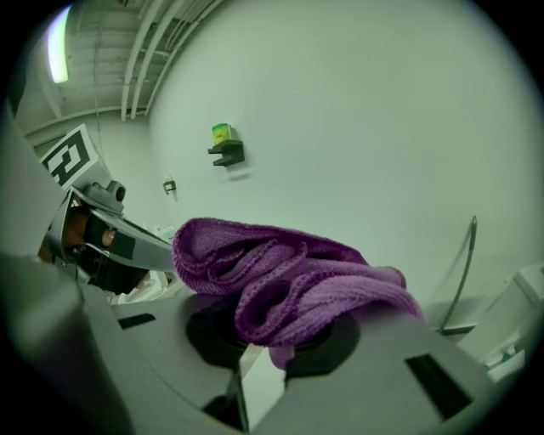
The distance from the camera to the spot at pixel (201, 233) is 8.9 centimeters.
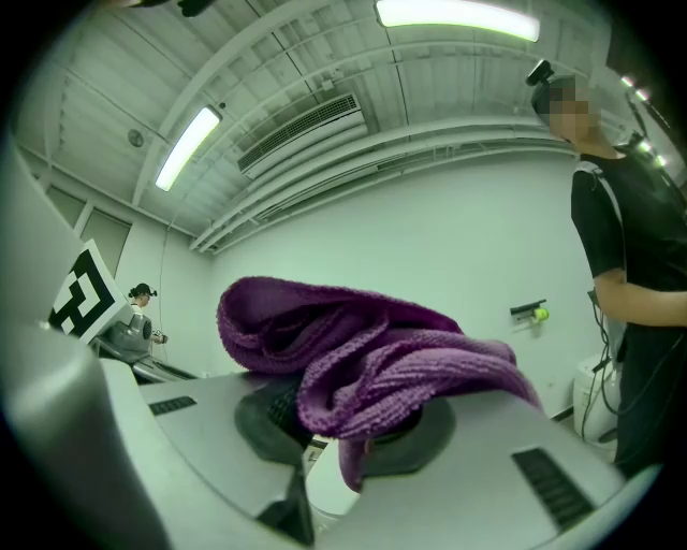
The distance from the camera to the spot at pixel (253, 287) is 8.8 centimeters.
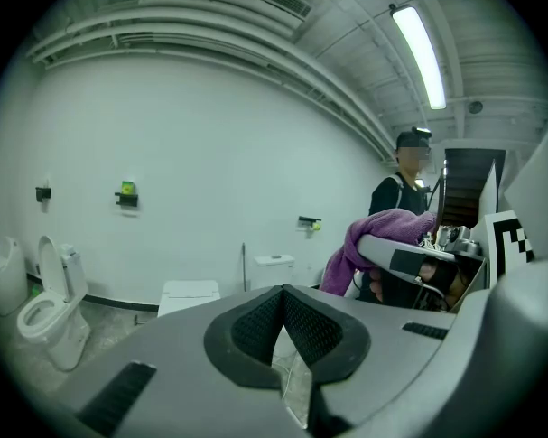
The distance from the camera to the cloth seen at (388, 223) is 10.9 centimeters.
